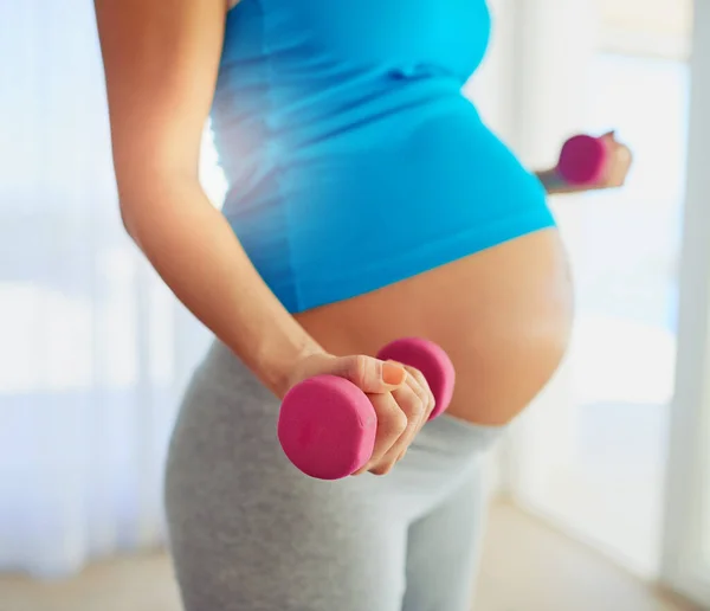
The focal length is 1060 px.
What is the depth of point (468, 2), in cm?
109.9
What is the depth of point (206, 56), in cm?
93.4
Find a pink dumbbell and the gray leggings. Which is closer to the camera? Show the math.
Pink dumbbell: at (349, 413), depth ~ 74.2 cm
Gray leggings: at (315, 520), depth ~ 101.1 cm
Compare the depths: 74.2 < 101.1
Answer: pink dumbbell
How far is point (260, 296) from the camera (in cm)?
89.0
